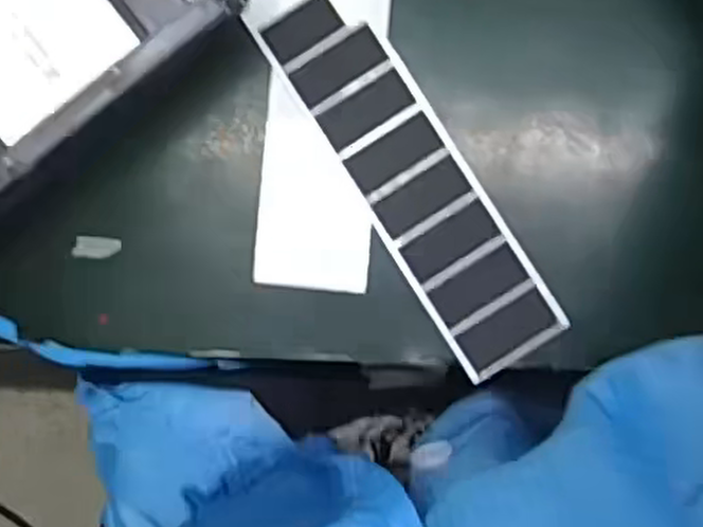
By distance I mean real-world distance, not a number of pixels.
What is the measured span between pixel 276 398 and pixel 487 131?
11.35 inches

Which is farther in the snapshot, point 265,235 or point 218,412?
point 218,412

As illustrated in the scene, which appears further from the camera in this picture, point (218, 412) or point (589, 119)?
point (218, 412)

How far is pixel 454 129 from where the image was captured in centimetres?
43.4

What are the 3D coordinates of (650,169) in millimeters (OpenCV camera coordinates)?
(152, -48, 430)

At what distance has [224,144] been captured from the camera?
42.7cm

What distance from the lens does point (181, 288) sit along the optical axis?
1.415 ft

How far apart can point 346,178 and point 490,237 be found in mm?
81

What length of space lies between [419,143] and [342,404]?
0.271 meters

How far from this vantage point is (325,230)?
42.7cm

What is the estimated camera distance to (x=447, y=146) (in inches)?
16.96

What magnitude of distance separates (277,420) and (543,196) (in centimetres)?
26.6

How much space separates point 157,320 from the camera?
1.415 ft

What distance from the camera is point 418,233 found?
0.430 meters

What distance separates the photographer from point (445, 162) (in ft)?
1.414

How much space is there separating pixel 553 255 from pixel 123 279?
22.5 cm

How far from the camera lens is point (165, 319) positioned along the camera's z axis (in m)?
0.431

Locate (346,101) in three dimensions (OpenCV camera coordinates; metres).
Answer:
(-0.002, -0.085, 0.428)

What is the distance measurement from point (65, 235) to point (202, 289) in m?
0.079

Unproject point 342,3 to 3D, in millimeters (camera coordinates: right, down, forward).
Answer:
(-5, -136, 427)

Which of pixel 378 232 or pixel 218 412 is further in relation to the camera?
pixel 218 412
